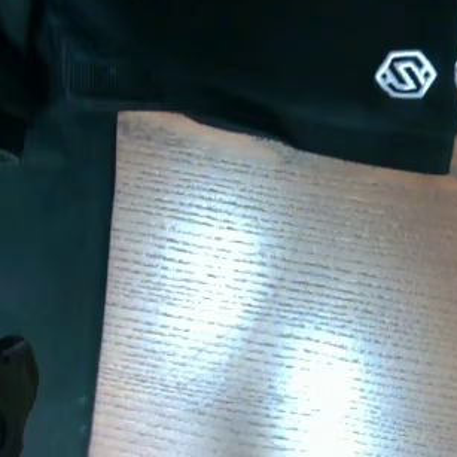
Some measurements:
Question: How far should the jaws open to grab the logo located at [405, 76] (millimetres)? Return JSON.
Answer: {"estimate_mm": 18}

Question: What depth would a depth sensor at the camera report for the logo located at [405, 76] (millimetres)? Return JSON.
Answer: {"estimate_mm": 163}

